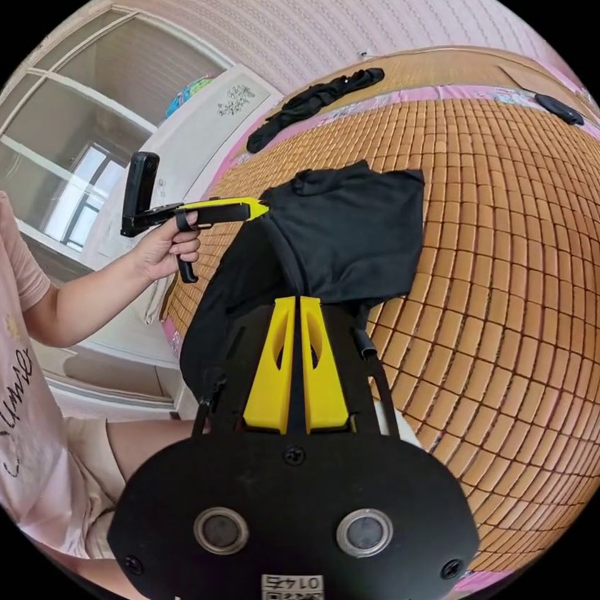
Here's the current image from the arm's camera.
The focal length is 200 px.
Question: the surface at column 208, row 153 or the surface at column 419, row 228 nearer to camera
Answer: surface at column 419, row 228

Question: I'd like to know the distance between the surface at column 176, row 133 and the surface at column 208, row 153. Use cm.
Answer: 26.2

Question: I'd like the distance from the camera to the surface at column 416, row 353. Use cm.
Answer: 19.1

Question: The surface at column 269, row 298 is how far from the camera (cm)?
Answer: 35.2

Question: Camera-to-surface at column 250, row 281 range (cm)?
Answer: 39.9

Question: How far back from the lens is the surface at column 176, row 133 (cm)?
Answer: 84.2

Question: How much is the distance from the surface at column 419, row 228 to the surface at column 209, row 302 (cm)?
Answer: 46.8

